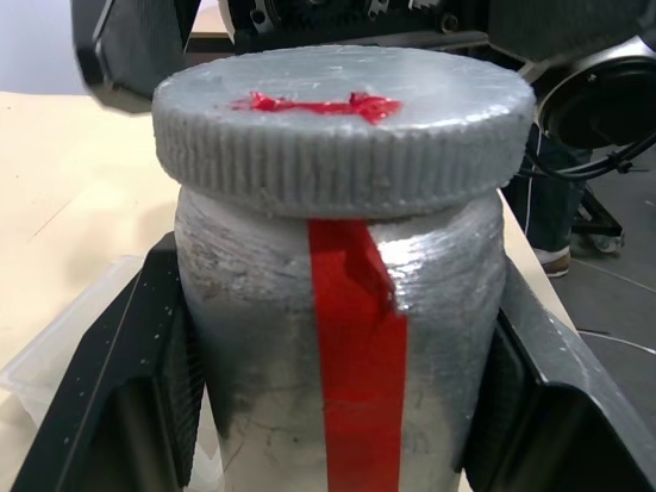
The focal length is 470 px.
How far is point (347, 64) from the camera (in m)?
0.07
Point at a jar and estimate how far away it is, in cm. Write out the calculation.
Pixel: (335, 361)
Endpoints: (180, 269), (504, 269)
Span in pixels = 504 - 180 = 324 px
Actual span ≈ 4.4 cm
Depth = focal length · actual span / span in pixels = 470 · 4.4 / 324 = 6.4 cm
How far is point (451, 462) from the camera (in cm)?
6.8
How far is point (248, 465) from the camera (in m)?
0.07
